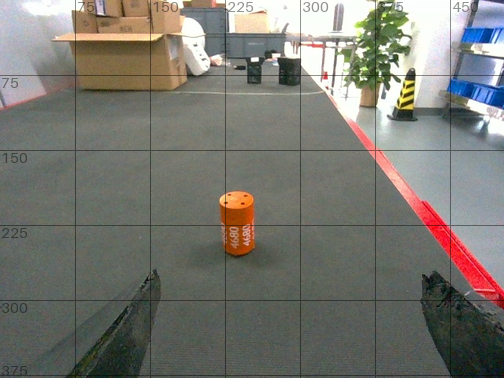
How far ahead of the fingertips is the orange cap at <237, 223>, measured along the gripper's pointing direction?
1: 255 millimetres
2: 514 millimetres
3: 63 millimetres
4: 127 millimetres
1
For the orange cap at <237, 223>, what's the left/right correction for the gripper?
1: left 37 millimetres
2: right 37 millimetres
1
